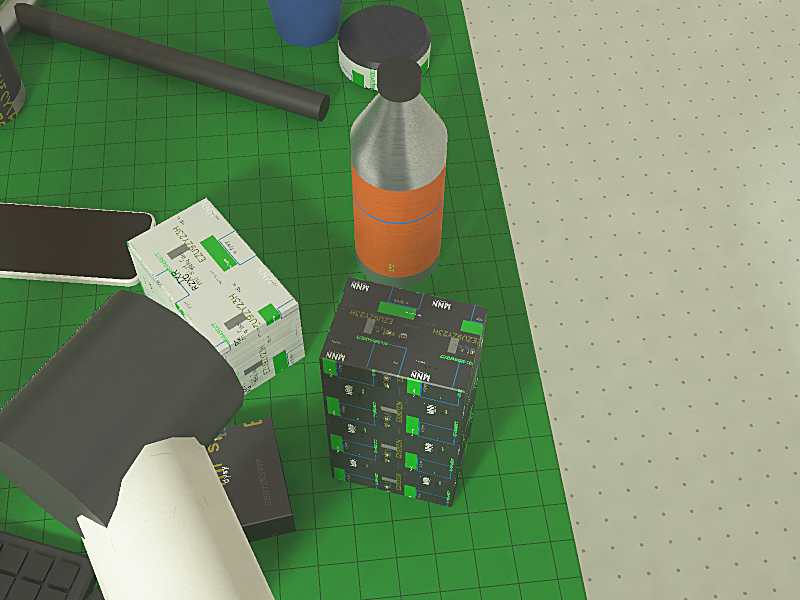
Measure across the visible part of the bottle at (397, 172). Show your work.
Real size ≈ 6.6 cm
Edge pixels: (352, 172), (444, 172)
Size in the image = 444 − 352 = 92 px
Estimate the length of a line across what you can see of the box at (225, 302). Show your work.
Real size ≈ 14.3 cm
Edge pixels: (157, 225), (283, 369)
Size in the image = √((283 − 157)² + (369 − 225)²) = 191 px
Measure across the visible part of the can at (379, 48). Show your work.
Real size ≈ 8.3 cm
Edge pixels: (338, 48), (430, 48)
Size in the image = 430 − 338 = 92 px
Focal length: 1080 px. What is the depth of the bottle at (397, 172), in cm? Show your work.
Depth = focal length × real size ÷ size in the image = 1080 × 6.6 ÷ 92 = 77.5 cm
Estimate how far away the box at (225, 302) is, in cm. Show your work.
Depth = focal length × real size ÷ size in the image = 1080 × 14.3 ÷ 191 = 80.9 cm
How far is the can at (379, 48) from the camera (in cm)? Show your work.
Depth = focal length × real size ÷ size in the image = 1080 × 8.3 ÷ 92 = 97.4 cm
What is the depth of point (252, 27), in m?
1.03
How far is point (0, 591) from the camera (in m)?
0.71
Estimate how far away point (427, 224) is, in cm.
80.9
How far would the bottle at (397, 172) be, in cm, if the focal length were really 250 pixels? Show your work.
Depth = focal length × real size ÷ size in the image = 250 × 6.6 ÷ 92 = 17.9 cm
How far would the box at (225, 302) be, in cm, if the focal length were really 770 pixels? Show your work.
Depth = focal length × real size ÷ size in the image = 770 × 14.3 ÷ 191 = 57.6 cm
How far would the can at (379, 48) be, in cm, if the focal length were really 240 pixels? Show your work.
Depth = focal length × real size ÷ size in the image = 240 × 8.3 ÷ 92 = 21.7 cm
